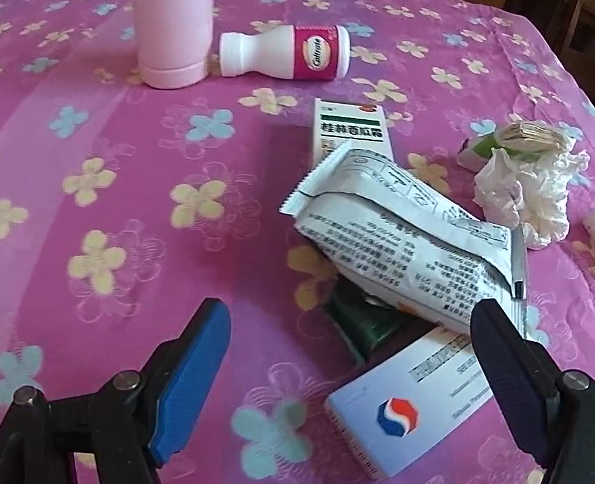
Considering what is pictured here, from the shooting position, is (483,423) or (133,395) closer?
(133,395)

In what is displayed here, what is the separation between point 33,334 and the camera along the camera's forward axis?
167 mm

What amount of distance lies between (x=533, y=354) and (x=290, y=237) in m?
0.158

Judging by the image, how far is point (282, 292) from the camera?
20.0 cm

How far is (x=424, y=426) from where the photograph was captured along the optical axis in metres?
0.145

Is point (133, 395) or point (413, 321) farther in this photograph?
point (413, 321)

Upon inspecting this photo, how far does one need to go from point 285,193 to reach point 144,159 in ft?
0.338

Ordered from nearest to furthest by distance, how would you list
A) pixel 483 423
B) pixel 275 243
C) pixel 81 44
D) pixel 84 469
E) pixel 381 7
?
pixel 84 469 → pixel 483 423 → pixel 275 243 → pixel 81 44 → pixel 381 7

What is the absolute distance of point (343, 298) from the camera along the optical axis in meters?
0.185

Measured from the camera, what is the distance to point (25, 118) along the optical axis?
26.2cm

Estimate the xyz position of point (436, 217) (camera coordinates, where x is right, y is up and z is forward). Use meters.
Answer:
(0.070, 0.012, 0.182)

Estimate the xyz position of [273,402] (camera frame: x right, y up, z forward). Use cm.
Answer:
(-1.3, -7.5, 16.6)

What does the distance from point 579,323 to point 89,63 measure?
0.479 meters

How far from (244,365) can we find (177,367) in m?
0.095

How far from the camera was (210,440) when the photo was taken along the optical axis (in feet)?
0.502

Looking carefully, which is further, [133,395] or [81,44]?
[81,44]

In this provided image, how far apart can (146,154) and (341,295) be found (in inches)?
6.60

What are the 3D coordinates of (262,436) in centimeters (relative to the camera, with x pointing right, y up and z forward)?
(-1.8, -8.9, 15.7)

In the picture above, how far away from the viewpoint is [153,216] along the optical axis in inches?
8.66

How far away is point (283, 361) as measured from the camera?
17.9cm

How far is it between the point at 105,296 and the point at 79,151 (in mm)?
126

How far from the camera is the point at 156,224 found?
0.711 feet

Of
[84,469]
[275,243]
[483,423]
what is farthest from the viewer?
[275,243]
